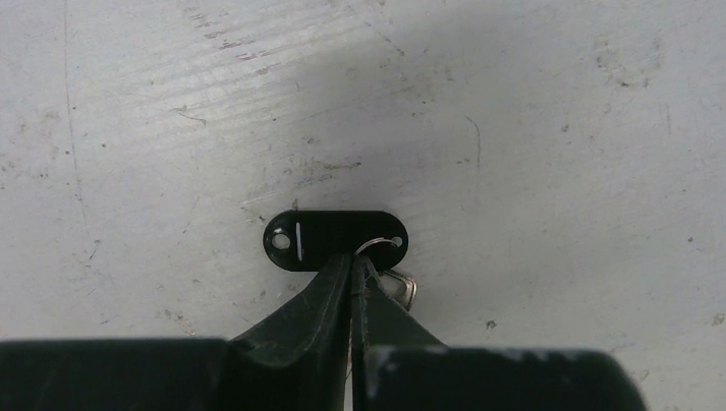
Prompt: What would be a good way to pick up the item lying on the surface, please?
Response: Close the gripper gently across the narrow sides of the flat tag, then lift it slowly so the ring doesn't snag.

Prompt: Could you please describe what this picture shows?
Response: A dark gripper is reaching toward a black tag with a metal ring, which lies on a scuffed, light-coloured surface.

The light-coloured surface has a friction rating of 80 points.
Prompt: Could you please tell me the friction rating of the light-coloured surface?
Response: The friction rating of the surface is 80 points.

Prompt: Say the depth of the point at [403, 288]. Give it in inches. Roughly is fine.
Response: 6 inches

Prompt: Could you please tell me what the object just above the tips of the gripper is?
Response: It is a black, rounded tag with a metal ring through one end, like a key tag.

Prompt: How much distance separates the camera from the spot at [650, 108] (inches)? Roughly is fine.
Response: 6 inches

